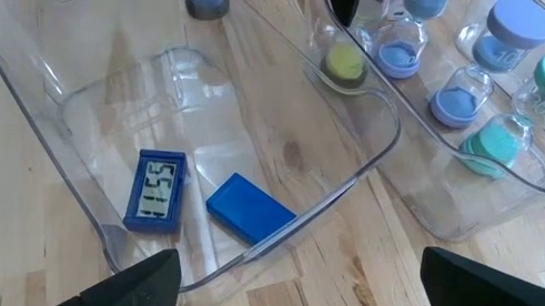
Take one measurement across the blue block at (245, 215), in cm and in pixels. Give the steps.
Physical span ≈ 3.7 cm
Edge pixels: (233, 232), (263, 192)
Apparent span = √((263 − 233)² + (232 − 192)²) = 50 px
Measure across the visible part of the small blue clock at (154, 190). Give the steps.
Physical span ≈ 3.5 cm
Edge pixels: (132, 188), (181, 194)
Apparent span = √((181 − 132)² + (194 − 188)²) = 49 px
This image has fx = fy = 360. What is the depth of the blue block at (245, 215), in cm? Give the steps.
Depth = focal length × physical span ÷ apparent span = 360 × 3.7 ÷ 50 = 26.6 cm
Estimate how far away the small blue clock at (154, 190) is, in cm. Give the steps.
Depth = focal length × physical span ÷ apparent span = 360 × 3.5 ÷ 49 = 25.7 cm
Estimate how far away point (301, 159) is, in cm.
30.6
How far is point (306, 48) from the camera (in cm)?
36.7
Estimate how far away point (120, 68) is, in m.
0.335
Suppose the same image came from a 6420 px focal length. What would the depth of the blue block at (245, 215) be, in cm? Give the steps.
Depth = focal length × physical span ÷ apparent span = 6420 × 3.7 ÷ 50 = 475.1 cm
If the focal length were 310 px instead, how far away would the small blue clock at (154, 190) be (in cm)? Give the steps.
Depth = focal length × physical span ÷ apparent span = 310 × 3.5 ÷ 49 = 22.1 cm
